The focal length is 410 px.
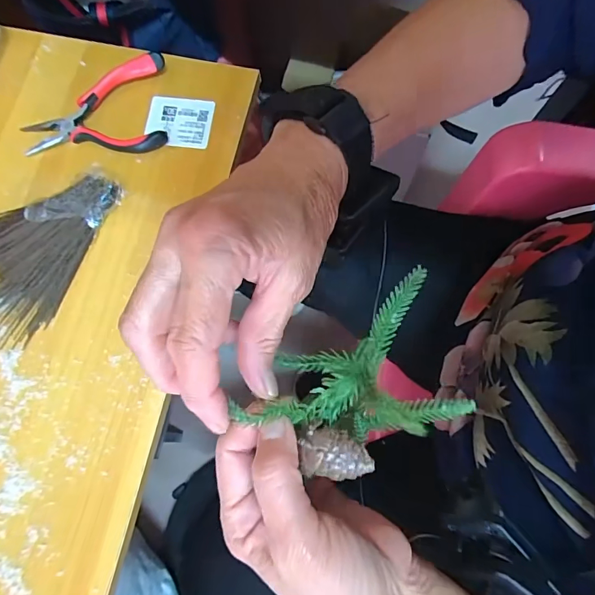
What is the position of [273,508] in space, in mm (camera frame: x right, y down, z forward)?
(-10, 85, 165)

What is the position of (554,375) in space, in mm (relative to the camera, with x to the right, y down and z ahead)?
(150, 45, 240)

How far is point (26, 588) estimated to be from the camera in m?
0.29

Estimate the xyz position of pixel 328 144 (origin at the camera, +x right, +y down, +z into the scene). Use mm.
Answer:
(15, -73, 195)

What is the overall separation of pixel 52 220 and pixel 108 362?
128mm

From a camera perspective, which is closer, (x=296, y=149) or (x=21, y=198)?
(x=296, y=149)

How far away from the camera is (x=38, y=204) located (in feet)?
1.13

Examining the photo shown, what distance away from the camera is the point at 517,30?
218 millimetres

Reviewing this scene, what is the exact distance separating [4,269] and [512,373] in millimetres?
395

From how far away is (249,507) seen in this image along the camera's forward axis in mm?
195

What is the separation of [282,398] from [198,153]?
0.26 meters

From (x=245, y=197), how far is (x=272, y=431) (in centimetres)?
10.4

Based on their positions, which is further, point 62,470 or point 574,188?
point 574,188

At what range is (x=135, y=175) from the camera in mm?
360

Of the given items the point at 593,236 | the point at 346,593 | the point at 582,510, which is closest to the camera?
the point at 346,593

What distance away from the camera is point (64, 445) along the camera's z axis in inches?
12.23

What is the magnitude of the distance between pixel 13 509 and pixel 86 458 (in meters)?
0.06

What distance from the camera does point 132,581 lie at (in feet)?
1.96

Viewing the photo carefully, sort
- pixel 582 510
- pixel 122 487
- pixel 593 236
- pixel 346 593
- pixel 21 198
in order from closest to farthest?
pixel 346 593, pixel 582 510, pixel 593 236, pixel 122 487, pixel 21 198

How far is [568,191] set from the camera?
1.215ft

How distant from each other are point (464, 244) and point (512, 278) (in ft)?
0.35

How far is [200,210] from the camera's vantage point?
16.2 centimetres
